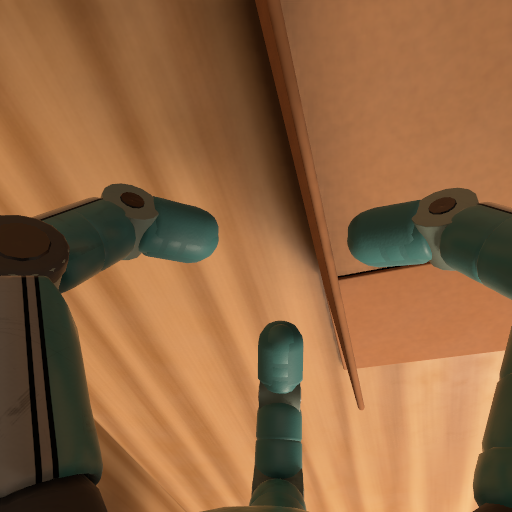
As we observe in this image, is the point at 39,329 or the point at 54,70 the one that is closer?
the point at 39,329

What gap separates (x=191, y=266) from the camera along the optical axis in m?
0.253

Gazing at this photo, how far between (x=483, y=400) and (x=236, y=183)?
0.982 ft

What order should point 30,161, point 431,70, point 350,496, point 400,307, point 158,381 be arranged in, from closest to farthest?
point 431,70 < point 30,161 < point 400,307 < point 158,381 < point 350,496

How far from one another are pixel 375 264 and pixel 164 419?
0.345 m

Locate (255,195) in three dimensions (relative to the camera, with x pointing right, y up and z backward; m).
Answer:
(0.000, 0.037, -0.217)

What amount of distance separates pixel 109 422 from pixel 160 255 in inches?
14.11

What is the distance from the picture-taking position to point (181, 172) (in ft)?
0.693

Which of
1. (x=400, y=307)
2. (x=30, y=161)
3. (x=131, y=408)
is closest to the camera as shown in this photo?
(x=30, y=161)

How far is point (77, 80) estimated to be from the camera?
18.5 centimetres

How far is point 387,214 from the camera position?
101 mm

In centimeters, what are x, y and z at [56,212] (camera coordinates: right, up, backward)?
(-4.7, 1.0, -8.3)

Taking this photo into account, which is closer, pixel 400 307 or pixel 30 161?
pixel 30 161

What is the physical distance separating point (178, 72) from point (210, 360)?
0.228 m

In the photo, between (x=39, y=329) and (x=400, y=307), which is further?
(x=400, y=307)

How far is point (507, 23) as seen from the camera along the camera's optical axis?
15.7cm

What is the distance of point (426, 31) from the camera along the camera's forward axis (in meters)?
0.161

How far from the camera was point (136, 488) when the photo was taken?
0.574 meters

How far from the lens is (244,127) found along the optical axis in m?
0.194

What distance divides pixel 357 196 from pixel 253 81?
0.087 meters

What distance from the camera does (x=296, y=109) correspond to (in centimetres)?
9.0

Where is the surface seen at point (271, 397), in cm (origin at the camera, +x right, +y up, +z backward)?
(0.6, -5.5, -13.8)

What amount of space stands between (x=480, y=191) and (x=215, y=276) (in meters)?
0.175
